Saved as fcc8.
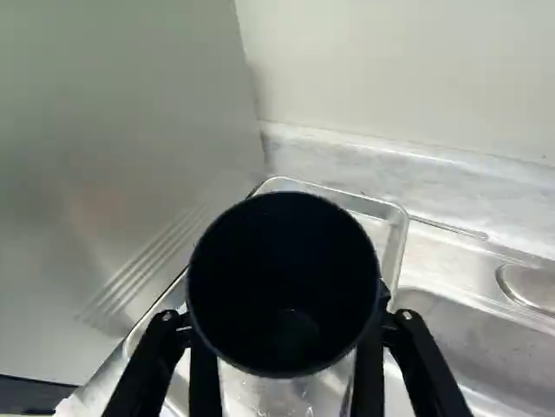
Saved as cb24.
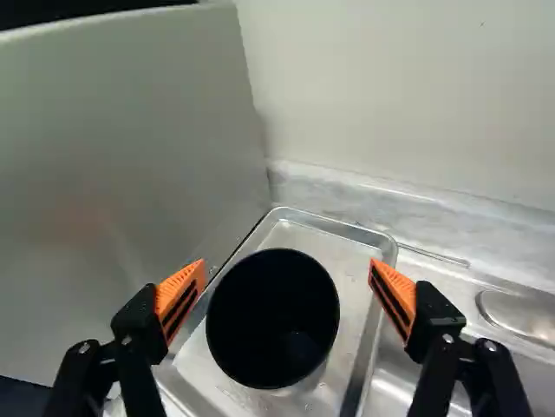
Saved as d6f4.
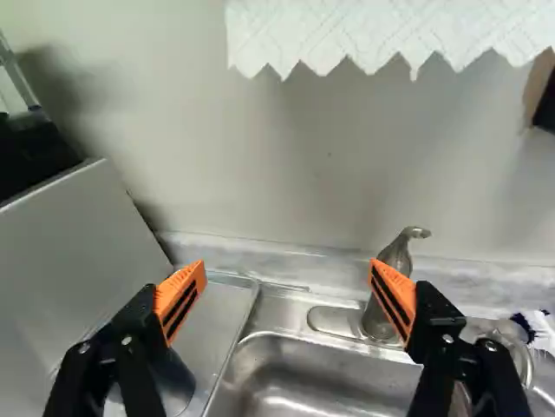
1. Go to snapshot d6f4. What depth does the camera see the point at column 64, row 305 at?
31.1 cm.
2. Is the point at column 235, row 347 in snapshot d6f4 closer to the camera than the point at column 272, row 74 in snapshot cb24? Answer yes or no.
No.
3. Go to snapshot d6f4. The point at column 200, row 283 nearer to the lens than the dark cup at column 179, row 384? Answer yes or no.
Yes.
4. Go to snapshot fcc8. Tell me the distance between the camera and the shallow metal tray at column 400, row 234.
28.0 cm.
